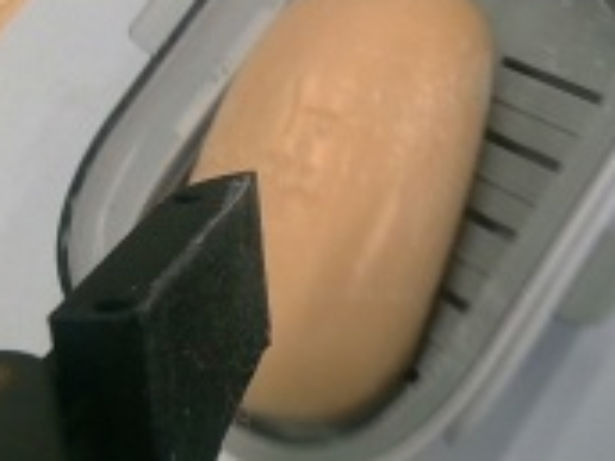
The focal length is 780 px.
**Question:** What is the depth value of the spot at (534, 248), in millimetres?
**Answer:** 143 mm.

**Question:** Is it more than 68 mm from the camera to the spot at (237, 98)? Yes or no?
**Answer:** Yes.

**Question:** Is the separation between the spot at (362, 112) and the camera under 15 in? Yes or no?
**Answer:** Yes.

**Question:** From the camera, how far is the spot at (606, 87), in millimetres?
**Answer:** 154 mm.

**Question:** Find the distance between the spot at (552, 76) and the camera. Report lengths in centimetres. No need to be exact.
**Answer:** 16 cm.

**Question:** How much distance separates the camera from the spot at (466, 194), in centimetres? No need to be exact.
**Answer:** 16 cm.

